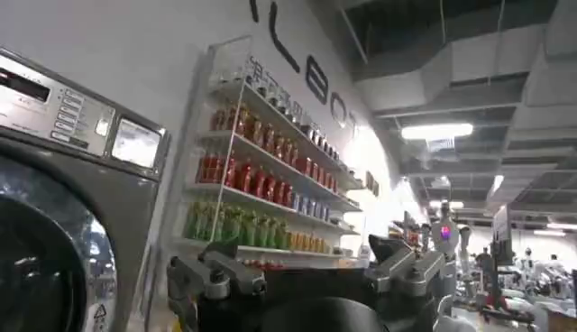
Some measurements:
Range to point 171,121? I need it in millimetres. That's 1803 mm.
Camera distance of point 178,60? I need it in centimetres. Estimated at 186.7 cm.
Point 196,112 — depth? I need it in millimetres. 1917 mm from the camera.
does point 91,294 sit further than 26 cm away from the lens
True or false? true
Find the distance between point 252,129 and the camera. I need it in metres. The depth is 1.927 m.
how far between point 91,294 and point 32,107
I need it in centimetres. Roughly 36.3 cm in a straight line.
